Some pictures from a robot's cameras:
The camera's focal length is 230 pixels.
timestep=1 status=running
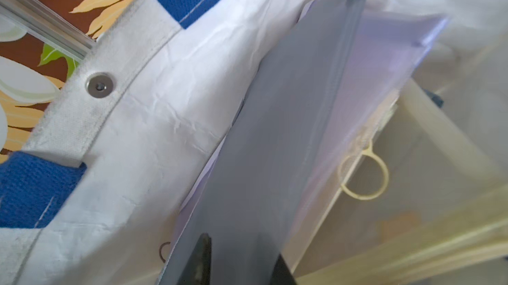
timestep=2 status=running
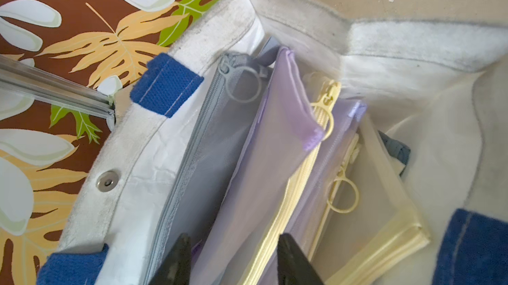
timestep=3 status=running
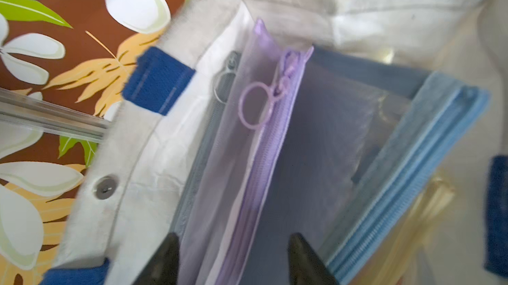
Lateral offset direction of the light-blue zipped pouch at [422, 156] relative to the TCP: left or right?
right
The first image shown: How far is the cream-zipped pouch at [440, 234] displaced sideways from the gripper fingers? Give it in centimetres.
right by 7.4
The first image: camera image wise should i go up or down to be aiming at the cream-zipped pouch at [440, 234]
up
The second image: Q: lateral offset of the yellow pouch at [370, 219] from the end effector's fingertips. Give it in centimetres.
right by 8.2
